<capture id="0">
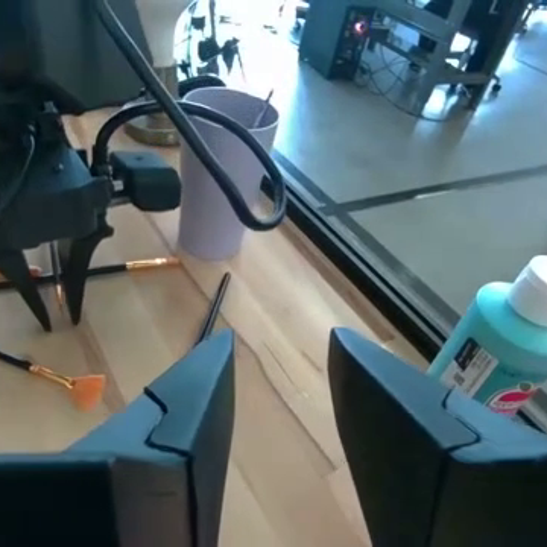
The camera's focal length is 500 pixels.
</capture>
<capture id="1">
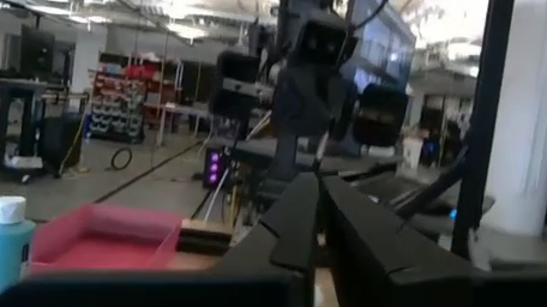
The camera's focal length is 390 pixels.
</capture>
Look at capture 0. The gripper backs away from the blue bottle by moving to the left.
